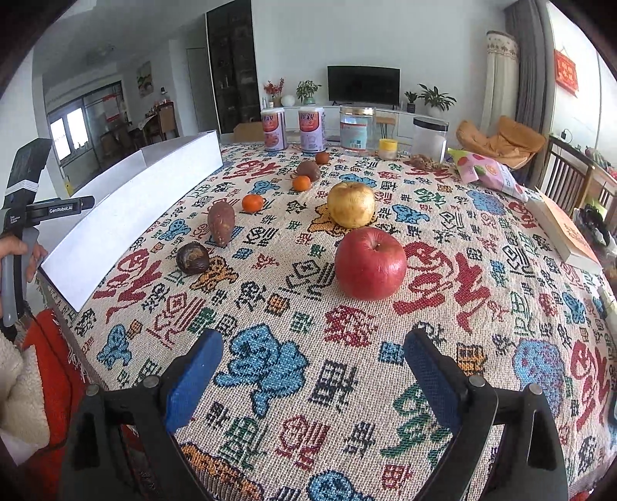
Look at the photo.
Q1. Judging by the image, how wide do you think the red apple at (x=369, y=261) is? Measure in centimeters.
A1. About 6.2cm.

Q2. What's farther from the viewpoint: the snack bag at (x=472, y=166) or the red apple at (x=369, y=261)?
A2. The snack bag.

